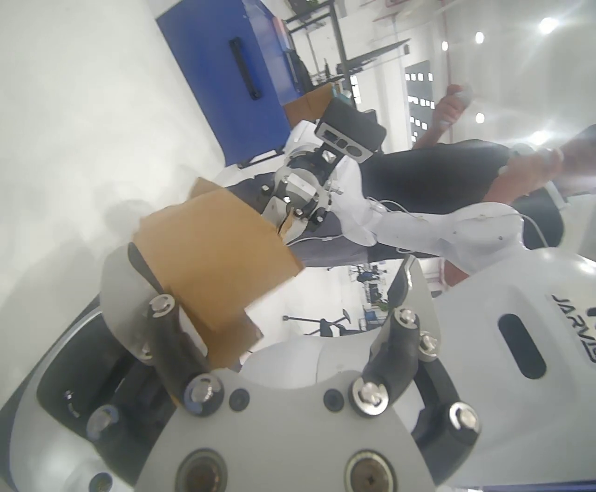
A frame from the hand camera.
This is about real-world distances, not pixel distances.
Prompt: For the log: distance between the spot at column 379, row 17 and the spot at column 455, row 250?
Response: about 626.0 cm

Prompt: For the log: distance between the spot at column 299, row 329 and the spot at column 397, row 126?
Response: about 476.4 cm

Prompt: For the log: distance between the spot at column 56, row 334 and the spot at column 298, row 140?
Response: about 40.7 cm

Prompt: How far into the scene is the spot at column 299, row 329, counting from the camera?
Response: about 254.7 cm

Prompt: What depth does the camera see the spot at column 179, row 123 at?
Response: about 47.5 cm

